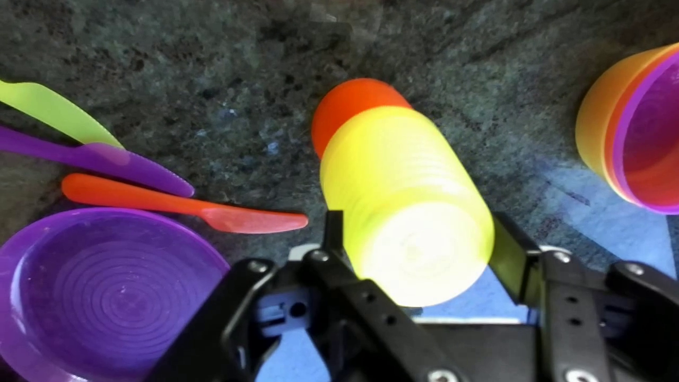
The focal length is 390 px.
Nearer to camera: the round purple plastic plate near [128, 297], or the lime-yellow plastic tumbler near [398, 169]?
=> The lime-yellow plastic tumbler
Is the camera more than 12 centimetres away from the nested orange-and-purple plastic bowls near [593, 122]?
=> Yes
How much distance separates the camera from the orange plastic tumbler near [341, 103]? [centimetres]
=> About 24.5 centimetres
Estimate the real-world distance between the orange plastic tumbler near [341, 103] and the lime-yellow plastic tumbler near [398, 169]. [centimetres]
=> About 10.5 centimetres
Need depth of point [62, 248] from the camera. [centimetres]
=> About 28.7 centimetres
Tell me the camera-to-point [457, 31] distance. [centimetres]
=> About 27.5 centimetres
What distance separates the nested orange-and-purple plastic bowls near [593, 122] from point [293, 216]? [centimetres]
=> About 23.1 centimetres
